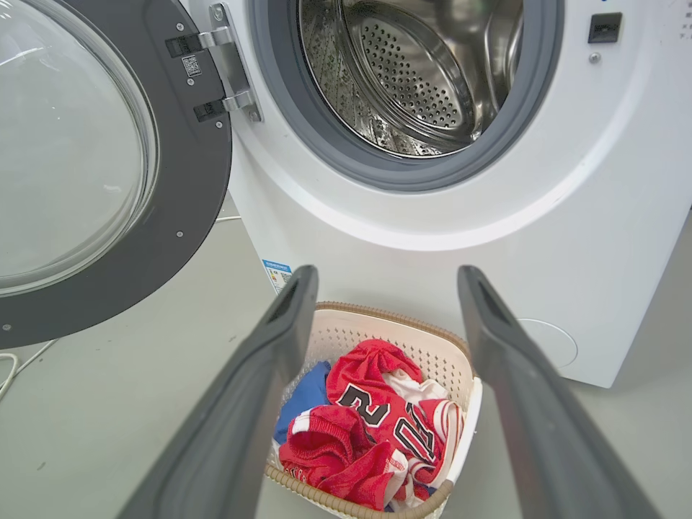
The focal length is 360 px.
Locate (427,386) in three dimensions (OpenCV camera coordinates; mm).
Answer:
(120, 186, 513)

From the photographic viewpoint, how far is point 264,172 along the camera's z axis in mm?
542

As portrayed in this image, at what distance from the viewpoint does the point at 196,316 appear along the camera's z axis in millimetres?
855

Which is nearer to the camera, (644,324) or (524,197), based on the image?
(524,197)

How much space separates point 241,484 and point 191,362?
759mm

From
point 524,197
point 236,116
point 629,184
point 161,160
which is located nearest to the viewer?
point 629,184

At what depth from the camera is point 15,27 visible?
32.1 cm

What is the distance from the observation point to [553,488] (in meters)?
0.053

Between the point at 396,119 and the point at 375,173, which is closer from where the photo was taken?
the point at 375,173

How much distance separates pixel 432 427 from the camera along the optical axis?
0.446 m

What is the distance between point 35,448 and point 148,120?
0.642 m

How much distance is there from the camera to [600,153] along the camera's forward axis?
304 mm

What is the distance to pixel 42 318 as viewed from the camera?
0.449m

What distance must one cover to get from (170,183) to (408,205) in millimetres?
301

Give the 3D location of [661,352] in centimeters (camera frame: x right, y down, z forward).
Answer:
(51.3, 15.3, 52.1)

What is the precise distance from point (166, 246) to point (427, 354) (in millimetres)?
387

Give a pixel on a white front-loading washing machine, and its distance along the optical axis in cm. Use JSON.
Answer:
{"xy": [629, 181], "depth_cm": 30.0}

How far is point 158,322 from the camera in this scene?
2.853 feet
